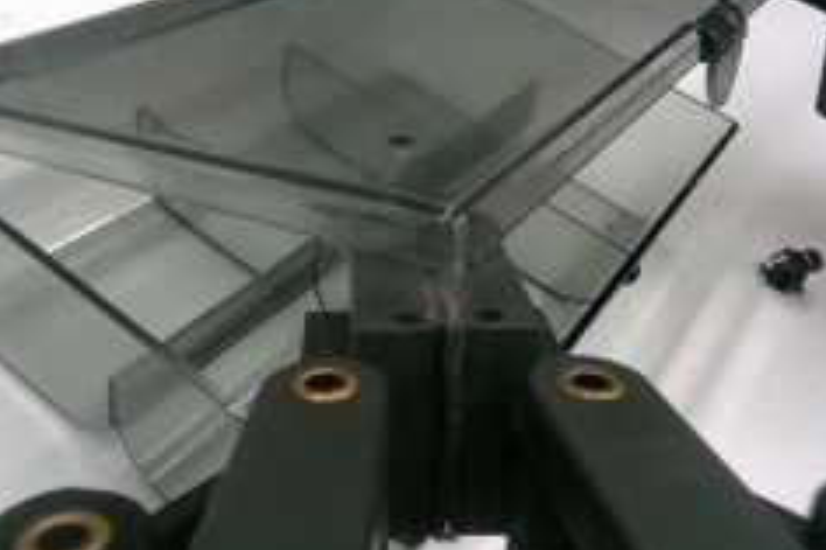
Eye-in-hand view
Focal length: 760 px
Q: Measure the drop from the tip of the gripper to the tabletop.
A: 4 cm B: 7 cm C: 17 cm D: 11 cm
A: B
